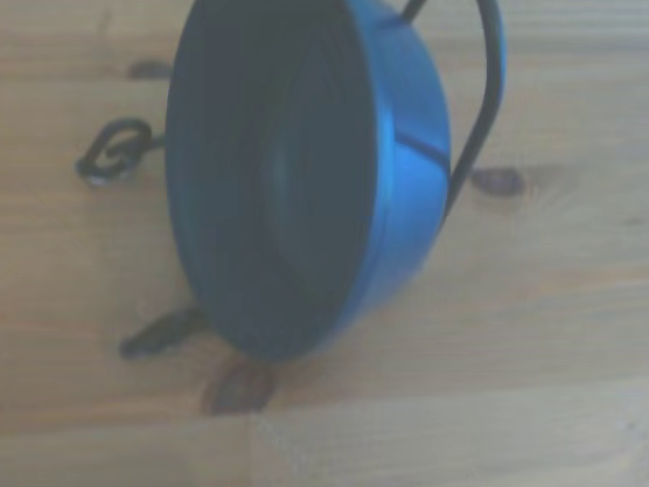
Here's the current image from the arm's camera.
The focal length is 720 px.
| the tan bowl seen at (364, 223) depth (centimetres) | Not in the image |
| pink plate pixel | Pink plate not found |
